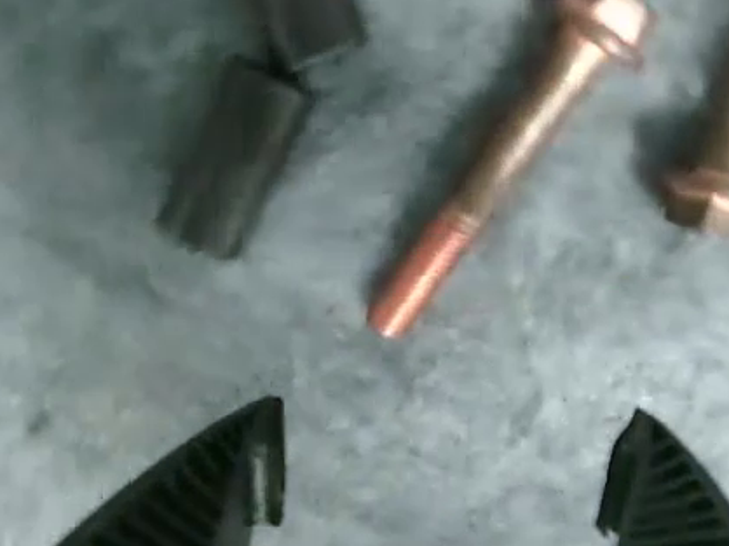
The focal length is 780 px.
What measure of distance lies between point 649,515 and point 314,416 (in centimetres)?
8.1

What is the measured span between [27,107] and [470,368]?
10.1 cm

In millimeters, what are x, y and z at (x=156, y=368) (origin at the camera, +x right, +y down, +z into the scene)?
(-44, 20, 164)

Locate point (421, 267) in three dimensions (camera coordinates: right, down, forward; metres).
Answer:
(0.011, -0.001, 0.147)

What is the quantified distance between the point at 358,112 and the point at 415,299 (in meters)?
0.037

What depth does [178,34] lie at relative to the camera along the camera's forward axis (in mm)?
146

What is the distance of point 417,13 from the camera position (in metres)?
0.142

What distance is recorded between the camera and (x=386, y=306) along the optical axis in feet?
0.496

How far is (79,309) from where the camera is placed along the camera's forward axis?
16.2cm

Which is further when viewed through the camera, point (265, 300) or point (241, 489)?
point (265, 300)

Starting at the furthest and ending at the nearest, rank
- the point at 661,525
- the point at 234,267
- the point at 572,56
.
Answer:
the point at 234,267 > the point at 572,56 > the point at 661,525

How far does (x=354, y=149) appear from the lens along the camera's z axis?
0.490 ft

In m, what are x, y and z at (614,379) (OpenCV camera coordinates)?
(0.050, 0.021, 0.157)

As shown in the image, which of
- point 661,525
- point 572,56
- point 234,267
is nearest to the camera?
point 661,525

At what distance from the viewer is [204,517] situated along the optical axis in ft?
0.324

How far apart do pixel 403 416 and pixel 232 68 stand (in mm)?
77

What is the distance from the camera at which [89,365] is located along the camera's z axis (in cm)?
16.5

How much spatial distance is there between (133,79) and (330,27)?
0.139ft

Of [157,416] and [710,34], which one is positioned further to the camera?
[157,416]

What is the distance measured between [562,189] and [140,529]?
3.79 inches

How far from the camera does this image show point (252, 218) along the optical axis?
0.477 ft

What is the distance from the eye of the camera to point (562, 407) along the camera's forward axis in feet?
0.523

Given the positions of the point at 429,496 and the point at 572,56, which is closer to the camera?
the point at 572,56
